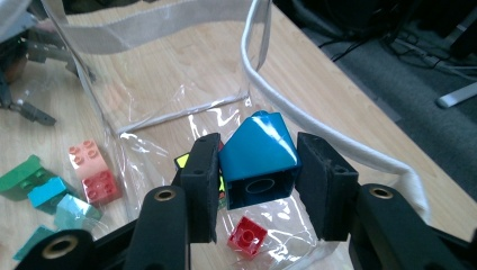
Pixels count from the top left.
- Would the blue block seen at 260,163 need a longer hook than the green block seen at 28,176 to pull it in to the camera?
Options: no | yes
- no
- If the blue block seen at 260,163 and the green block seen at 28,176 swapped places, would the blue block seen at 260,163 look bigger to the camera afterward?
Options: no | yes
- no
